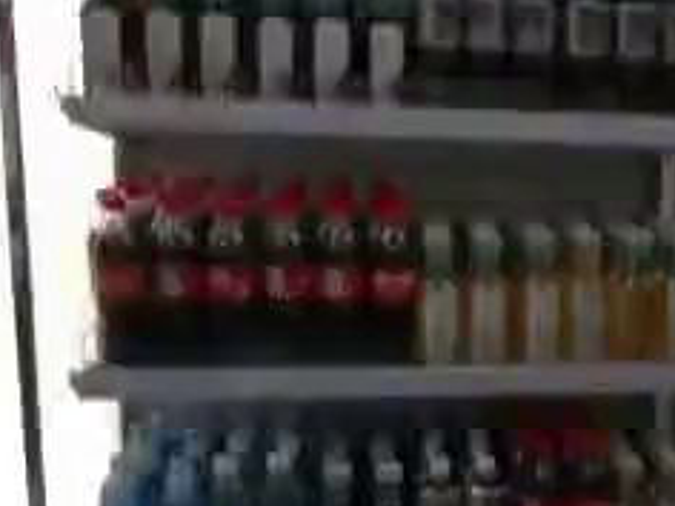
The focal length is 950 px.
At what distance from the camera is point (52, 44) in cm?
193.1

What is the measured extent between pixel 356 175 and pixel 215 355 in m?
0.452

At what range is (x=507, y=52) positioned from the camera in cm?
134.9

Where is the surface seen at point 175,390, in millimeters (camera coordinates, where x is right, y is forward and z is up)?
(-208, 1341, -186)

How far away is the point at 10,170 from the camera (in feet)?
4.064

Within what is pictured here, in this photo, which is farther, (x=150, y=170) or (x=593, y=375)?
(x=150, y=170)

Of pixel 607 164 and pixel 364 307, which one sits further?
pixel 607 164

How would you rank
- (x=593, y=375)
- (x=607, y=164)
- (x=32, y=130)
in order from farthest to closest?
(x=32, y=130) > (x=607, y=164) > (x=593, y=375)

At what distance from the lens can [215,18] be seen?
134.4 cm

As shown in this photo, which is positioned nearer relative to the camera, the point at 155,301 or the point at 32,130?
the point at 155,301

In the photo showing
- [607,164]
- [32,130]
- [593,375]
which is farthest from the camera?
[32,130]

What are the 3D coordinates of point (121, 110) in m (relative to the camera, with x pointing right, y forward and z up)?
(-0.268, 1.341, 0.182)

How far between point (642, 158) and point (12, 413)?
1319mm

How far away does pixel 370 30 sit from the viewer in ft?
4.400

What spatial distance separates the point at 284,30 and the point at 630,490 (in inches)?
32.11

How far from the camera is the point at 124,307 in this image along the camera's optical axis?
1.363 metres

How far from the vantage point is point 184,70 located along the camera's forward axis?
4.491ft

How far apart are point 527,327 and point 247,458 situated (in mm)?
440

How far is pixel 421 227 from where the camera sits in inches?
55.30

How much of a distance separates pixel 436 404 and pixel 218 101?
23.79 inches

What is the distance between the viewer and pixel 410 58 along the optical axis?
1.362 m

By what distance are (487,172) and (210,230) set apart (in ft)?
1.789

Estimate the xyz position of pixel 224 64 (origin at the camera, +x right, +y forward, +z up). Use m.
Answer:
(-0.141, 1.353, 0.249)
